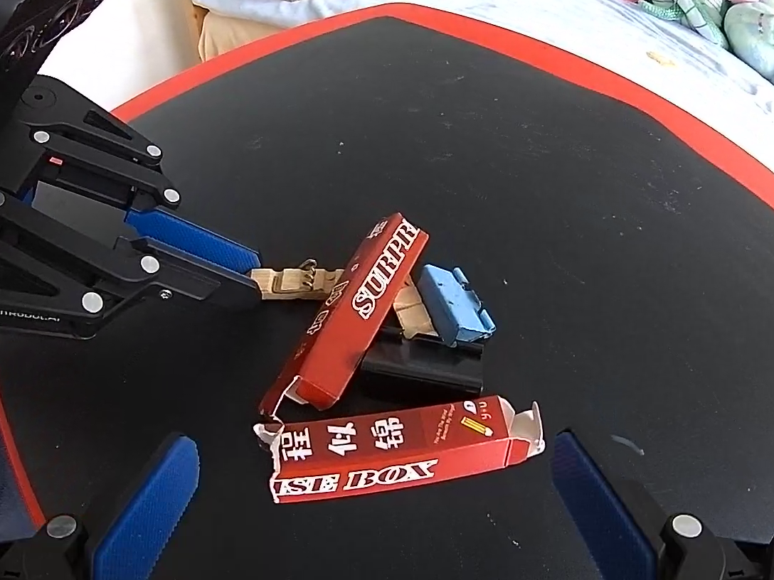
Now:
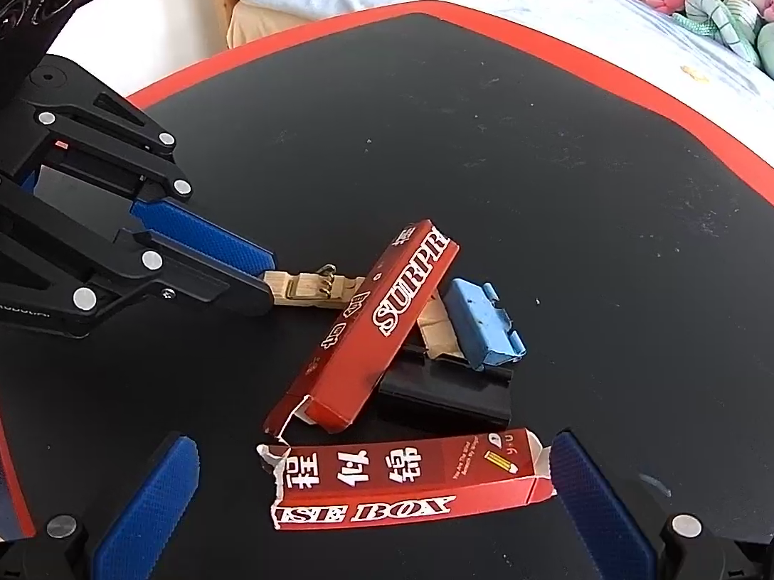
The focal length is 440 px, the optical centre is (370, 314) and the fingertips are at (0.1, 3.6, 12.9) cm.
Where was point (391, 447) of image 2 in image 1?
[375, 418]
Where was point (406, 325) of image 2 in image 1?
[383, 309]
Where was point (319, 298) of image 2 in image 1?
[302, 290]
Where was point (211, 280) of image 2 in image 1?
[204, 279]
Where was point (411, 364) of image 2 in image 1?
[390, 345]
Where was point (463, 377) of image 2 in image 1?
[438, 353]
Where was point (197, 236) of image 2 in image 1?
[188, 240]
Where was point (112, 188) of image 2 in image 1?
[106, 200]
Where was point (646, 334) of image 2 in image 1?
[611, 307]
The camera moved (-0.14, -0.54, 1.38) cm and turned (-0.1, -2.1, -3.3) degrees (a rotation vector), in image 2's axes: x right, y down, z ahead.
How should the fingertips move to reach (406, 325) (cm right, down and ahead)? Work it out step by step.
Match in image 1: (383, 309)
Lens distortion: small
Corrected for the turn = (383, 309) rotated by (0.1, 2.1, 3.3) degrees = (399, 309)
Disparity in y = 309 - 325 = -16 px
Pixels from centre = 309 - 314 = -5 px
Depth = (focal length · move down - pixels from centre · move ahead) / disparity = (440 · (-0.54) - (-5) · 1.38) / (-16) = (-237.6 - (-6.9)) / (-16) = -230.7 / (-16) = 14.4 cm
Right of the camera = (x - centre x) · depth / focal length = (406 - 370) · 14.4 / 440 = 1.2 cm
Down from the camera = (y - centre y) · depth / focal length = (325 - 314) · 14.4 / 440 = 0.4 cm
Offset = (right, down, depth) - fingertips = (1.2, 0.4, 14.4) - (0.1, 3.6, 12.9) = (1.1, -3.2, 1.5) cm
Between the fingers? no
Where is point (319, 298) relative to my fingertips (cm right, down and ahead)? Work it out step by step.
Match in image 1: (302, 290)
Lens distortion: small
Corrected for the turn = (302, 290) rotated by (0.1, 2.1, 3.3) degrees = (320, 286)
Disparity in y = 286 - 298 = -12 px
Pixels from centre = 286 - 314 = -28 px
Depth = (focal length · move down - pixels from centre · move ahead) / disparity = (440 · (-0.54) - (-28) · 1.38) / (-12) = (-237.6 - (-38.64)) / (-12) = -198.96 / (-12) = 16.6 cm
Right of the camera = (x - centre x) · depth / focal length = (319 - 370) · 16.6 / 440 = -1.9 cm
Down from the camera = (y - centre y) · depth / focal length = (298 - 314) · 16.6 / 440 = -0.6 cm
Offset = (right, down, depth) - fingertips = (-1.9, -0.6, 16.6) - (0.1, 3.6, 12.9) = (-2.0, -4.2, 3.7) cm
Between the fingers? no
